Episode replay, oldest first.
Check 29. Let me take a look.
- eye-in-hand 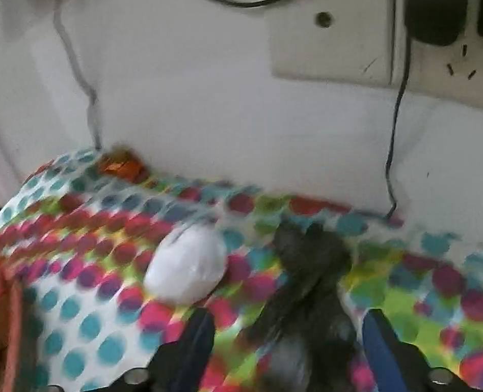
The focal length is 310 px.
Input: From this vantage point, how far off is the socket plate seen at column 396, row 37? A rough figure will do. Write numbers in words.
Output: Fifteen centimetres.
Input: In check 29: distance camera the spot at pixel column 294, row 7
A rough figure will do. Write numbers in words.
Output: Seventeen centimetres.
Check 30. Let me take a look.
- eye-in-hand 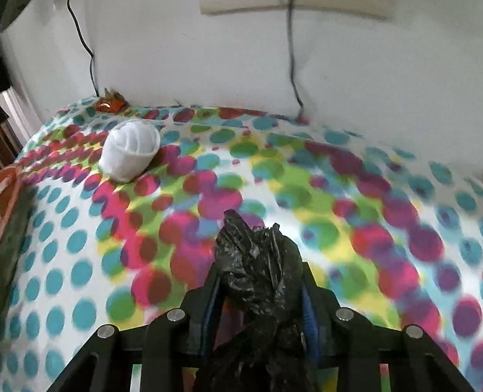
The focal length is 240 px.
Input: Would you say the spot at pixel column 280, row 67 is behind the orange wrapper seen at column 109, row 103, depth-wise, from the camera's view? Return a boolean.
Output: False
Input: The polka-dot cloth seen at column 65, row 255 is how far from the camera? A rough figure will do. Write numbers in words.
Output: Sixteen centimetres.
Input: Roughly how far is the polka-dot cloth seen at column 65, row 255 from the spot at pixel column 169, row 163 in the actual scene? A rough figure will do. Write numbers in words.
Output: Twelve centimetres.
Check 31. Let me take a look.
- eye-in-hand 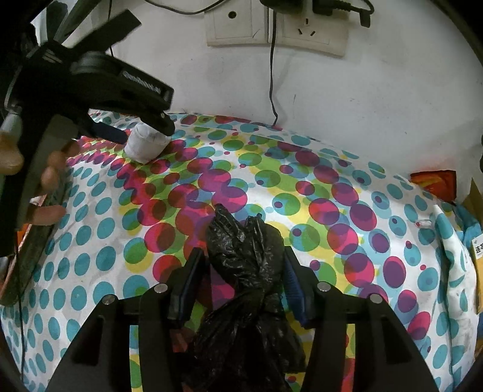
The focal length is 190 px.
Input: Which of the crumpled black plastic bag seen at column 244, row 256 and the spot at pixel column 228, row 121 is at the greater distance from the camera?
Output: The spot at pixel column 228, row 121.
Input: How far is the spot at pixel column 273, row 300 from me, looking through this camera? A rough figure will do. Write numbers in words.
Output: Eight centimetres.
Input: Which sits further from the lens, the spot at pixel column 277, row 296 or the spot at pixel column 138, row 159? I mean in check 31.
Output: The spot at pixel column 138, row 159.
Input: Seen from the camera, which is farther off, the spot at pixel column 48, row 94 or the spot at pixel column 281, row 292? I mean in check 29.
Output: The spot at pixel column 48, row 94.
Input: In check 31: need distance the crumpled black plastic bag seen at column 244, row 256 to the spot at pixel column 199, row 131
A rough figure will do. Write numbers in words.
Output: Twenty centimetres.
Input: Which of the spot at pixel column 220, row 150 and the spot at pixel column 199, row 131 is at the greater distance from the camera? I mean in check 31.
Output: The spot at pixel column 199, row 131.
